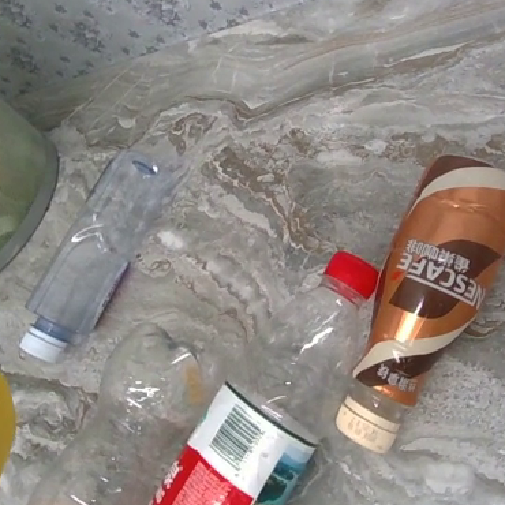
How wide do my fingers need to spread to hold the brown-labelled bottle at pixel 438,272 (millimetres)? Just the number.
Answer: 51
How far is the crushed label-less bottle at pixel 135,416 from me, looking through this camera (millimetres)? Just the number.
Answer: 318
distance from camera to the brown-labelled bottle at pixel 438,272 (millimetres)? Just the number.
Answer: 276
